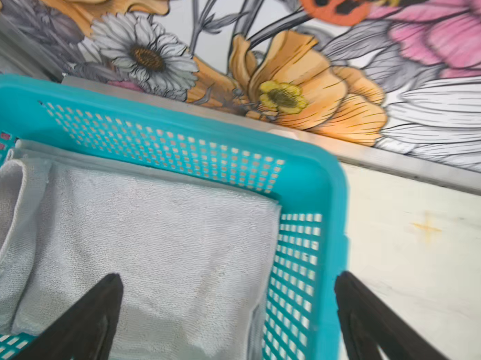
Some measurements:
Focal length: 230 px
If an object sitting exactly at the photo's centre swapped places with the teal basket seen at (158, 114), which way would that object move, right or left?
left
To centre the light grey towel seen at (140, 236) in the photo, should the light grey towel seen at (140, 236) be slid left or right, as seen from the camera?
right
